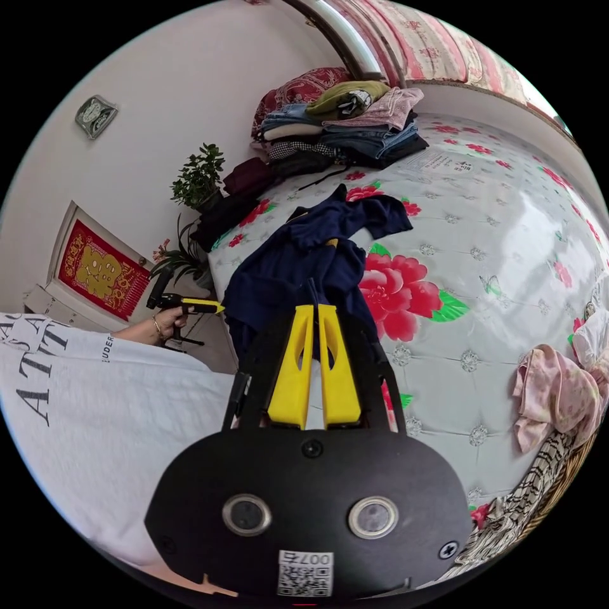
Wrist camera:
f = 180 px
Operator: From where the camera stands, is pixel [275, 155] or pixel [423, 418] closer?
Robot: Pixel [423, 418]
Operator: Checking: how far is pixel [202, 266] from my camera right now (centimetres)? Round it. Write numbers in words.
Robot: One hundred thirty-eight centimetres
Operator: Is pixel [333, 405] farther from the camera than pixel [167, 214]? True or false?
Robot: False
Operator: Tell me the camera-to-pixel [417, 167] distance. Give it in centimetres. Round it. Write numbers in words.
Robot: Forty-seven centimetres
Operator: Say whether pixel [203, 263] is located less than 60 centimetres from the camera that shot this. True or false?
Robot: False
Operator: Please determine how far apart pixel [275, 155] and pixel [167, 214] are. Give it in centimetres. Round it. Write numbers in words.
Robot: One hundred centimetres
